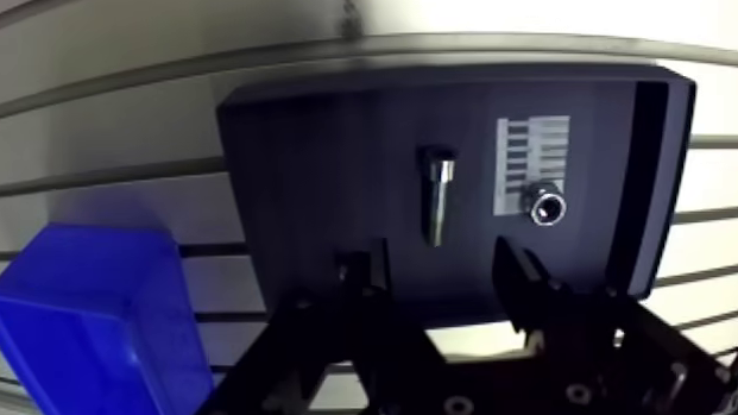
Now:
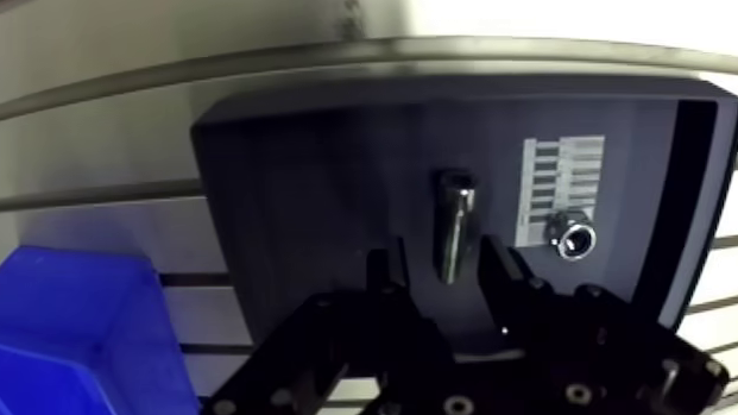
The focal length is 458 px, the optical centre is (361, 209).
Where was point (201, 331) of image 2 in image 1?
[215, 299]
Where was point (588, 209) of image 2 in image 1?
[558, 181]
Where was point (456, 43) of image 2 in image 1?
[440, 38]
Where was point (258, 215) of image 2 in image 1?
[270, 187]
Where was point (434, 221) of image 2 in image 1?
[422, 191]
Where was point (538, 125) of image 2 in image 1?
[510, 106]
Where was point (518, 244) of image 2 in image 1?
[497, 212]
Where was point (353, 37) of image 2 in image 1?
[351, 35]
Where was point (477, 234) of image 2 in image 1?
[459, 204]
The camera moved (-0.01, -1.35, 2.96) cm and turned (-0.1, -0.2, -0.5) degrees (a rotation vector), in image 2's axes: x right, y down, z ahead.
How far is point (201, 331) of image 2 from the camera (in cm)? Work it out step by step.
Same point in image 1: (215, 299)
Lens distortion: too large to triangulate
Depth by eye: about 22.9 cm
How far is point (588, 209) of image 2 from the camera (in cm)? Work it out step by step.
Same point in image 1: (558, 181)
Lens distortion: too large to triangulate
Depth by eye: about 18.0 cm
